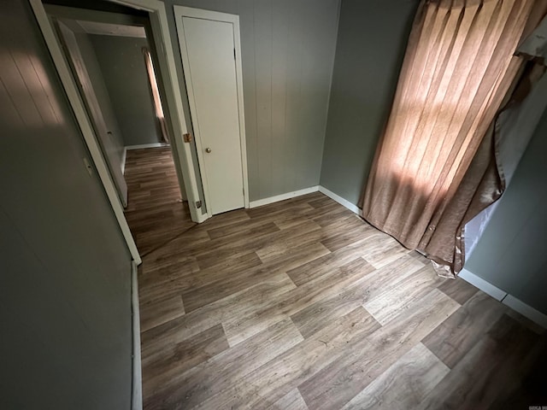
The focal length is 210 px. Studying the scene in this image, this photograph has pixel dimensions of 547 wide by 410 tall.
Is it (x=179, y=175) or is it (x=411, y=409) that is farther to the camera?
(x=179, y=175)

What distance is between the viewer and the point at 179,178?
2.95m

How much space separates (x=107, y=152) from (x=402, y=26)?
3312 millimetres

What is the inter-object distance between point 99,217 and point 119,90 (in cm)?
501

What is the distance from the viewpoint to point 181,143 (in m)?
2.19

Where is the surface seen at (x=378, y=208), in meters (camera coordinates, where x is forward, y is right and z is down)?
(2.44, 1.20, 0.04)

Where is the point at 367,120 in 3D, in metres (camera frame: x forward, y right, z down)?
(2.39, 1.06, -0.94)

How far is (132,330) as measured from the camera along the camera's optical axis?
141cm

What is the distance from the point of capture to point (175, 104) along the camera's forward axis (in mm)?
2008

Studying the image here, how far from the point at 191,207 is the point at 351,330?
2.04m

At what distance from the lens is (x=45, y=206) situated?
2.55ft

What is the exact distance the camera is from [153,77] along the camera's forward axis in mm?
5109

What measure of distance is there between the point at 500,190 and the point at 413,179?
61cm

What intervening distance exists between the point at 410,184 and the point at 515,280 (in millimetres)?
1019

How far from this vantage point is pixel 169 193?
331 centimetres

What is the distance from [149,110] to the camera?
5355 mm

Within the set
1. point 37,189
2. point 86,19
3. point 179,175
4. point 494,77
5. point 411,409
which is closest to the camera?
point 37,189

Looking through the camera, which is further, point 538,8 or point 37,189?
point 538,8

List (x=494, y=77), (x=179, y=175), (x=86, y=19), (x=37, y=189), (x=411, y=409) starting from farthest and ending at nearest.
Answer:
(x=179, y=175), (x=86, y=19), (x=494, y=77), (x=411, y=409), (x=37, y=189)

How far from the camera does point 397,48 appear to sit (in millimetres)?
1960

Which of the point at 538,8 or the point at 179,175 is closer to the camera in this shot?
the point at 538,8

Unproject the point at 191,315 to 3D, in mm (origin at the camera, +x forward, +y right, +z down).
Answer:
(1578, -604, 819)

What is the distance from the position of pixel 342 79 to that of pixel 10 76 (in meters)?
2.70
